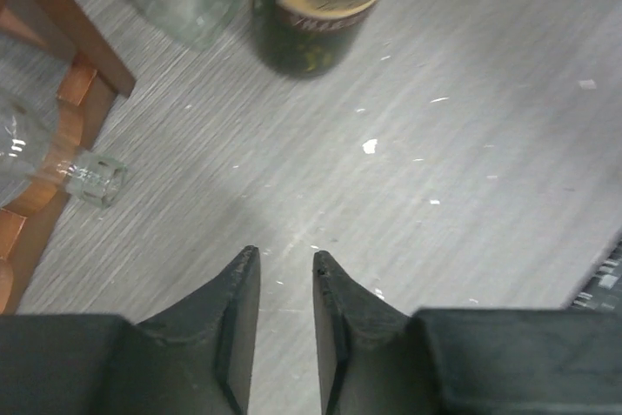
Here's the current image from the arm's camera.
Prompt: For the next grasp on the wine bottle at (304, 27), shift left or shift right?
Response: That's right.

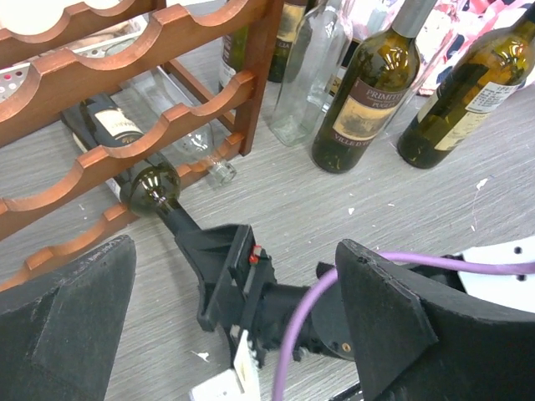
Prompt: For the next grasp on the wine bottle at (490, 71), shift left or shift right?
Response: That's right.

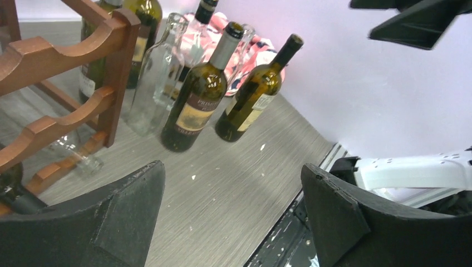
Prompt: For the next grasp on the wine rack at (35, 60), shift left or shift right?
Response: That's left.

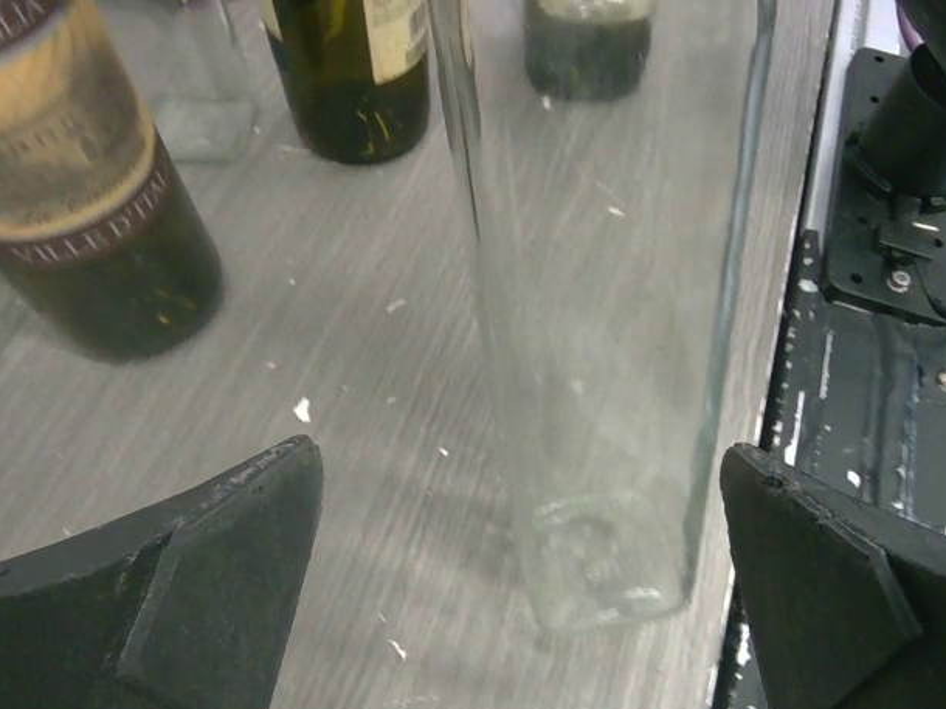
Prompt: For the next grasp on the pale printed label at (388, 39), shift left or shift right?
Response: That's left.

